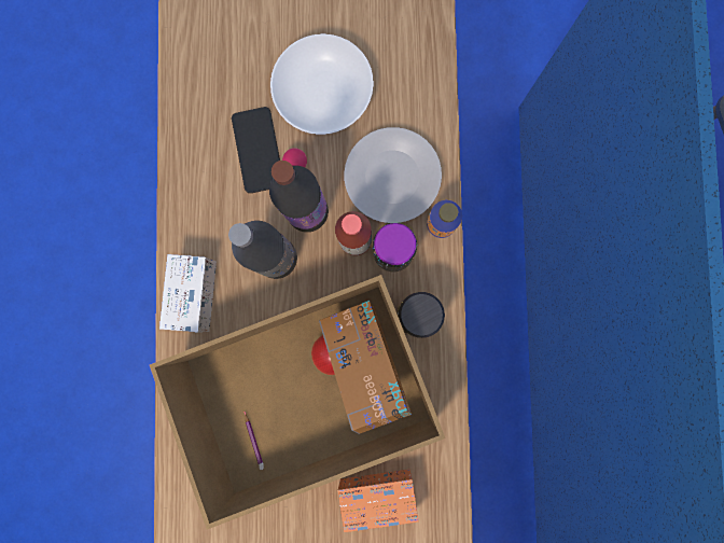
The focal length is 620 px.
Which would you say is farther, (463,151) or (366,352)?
(463,151)

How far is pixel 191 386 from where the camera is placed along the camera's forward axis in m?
1.072

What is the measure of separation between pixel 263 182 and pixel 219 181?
8.4 centimetres

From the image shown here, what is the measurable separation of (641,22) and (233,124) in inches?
28.48

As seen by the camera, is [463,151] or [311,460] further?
[463,151]

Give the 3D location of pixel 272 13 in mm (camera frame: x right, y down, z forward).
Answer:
(-169, -483, 1159)

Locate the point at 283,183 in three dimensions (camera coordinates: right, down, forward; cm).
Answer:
(-10.5, -11.8, 83.4)

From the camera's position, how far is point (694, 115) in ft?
2.906

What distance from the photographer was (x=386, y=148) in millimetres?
1126

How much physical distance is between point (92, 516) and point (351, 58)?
1.569 metres

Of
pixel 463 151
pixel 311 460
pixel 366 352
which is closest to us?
pixel 366 352

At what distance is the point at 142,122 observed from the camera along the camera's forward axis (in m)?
1.964

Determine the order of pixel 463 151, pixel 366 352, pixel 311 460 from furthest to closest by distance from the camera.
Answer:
1. pixel 463 151
2. pixel 311 460
3. pixel 366 352

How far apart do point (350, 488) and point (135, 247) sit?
1.228 m

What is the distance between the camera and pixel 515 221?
6.261 feet

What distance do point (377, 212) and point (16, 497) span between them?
5.080 feet

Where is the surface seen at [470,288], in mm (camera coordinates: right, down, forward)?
(328, 50, 1895)

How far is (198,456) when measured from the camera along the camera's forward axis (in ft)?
3.217

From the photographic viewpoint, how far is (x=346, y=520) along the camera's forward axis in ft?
3.310

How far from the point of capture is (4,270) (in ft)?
6.349

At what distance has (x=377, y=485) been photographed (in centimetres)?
101.2

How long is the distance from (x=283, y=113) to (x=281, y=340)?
40.6cm
